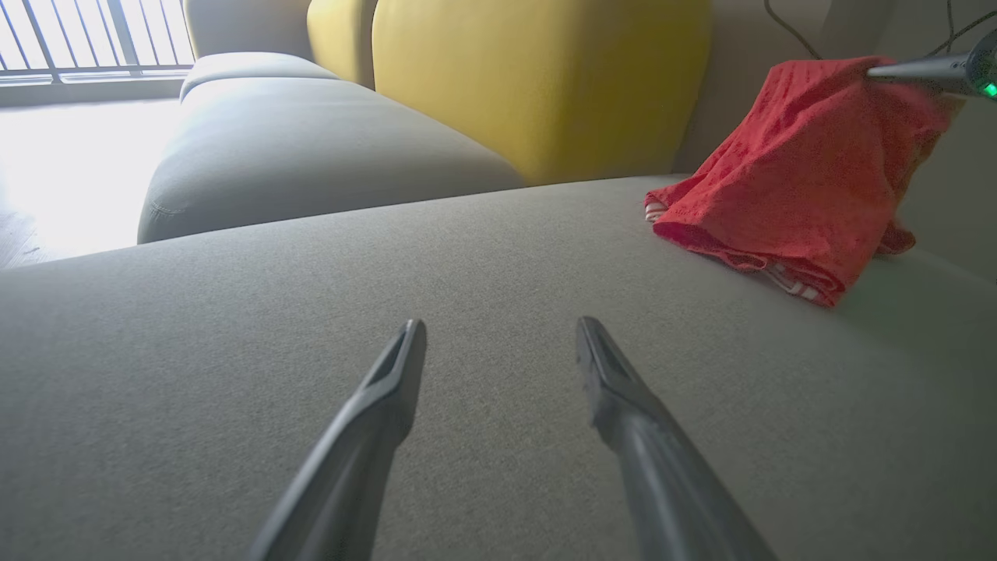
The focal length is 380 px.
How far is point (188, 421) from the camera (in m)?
0.158
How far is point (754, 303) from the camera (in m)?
0.271
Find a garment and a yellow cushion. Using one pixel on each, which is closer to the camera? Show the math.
Garment: pixel (783, 207), depth ~ 30.2 cm
Yellow cushion: pixel (562, 79), depth ~ 60.6 cm
Compare the depths: 30.2 < 60.6
Closer to the camera: garment
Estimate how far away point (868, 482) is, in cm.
17.2
